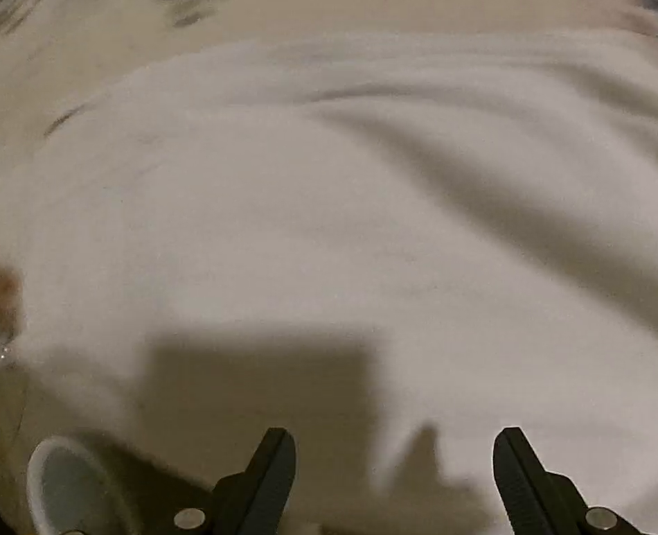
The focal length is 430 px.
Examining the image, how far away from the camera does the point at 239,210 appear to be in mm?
203

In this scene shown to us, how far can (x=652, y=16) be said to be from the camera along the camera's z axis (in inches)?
6.02

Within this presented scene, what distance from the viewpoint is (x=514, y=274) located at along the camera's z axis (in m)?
0.17

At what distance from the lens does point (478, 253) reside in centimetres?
17.2

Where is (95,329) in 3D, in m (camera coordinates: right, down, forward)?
(-0.135, 0.031, 0.216)

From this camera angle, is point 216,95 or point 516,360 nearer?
point 516,360

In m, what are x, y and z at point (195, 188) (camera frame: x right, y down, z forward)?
(-0.070, -0.042, 0.212)

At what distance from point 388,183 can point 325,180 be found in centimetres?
2.9

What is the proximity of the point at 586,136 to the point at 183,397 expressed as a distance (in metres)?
0.23

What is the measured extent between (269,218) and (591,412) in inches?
6.71

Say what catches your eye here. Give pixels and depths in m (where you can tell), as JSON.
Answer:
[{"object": "white pants", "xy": [388, 241], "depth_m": 0.182}, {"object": "white bowl", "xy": [69, 490]}]

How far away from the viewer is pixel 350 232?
18.7 cm

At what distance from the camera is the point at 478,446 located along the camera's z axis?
6.18 inches

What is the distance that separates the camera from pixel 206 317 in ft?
0.65

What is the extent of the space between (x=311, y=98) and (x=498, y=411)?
17.0cm

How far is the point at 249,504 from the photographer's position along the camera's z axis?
79 mm

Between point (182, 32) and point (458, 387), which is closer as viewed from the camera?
point (458, 387)
